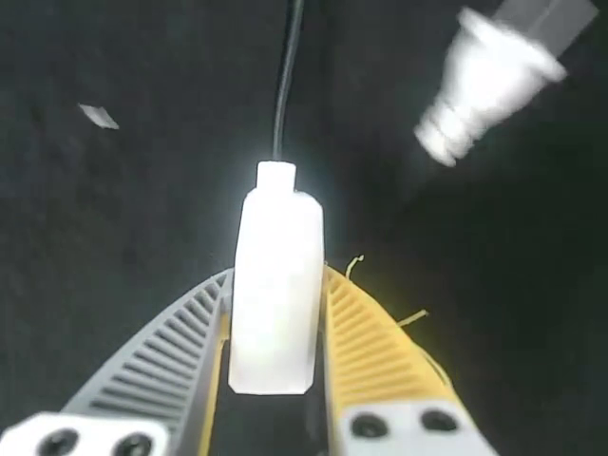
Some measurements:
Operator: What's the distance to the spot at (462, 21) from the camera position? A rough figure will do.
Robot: 0.11 m
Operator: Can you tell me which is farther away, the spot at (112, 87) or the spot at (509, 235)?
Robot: The spot at (509, 235)
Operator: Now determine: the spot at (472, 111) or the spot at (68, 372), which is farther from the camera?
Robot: The spot at (68, 372)
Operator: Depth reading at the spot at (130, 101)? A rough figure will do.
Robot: 0.11 m
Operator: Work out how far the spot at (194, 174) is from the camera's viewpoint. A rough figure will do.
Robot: 0.12 m
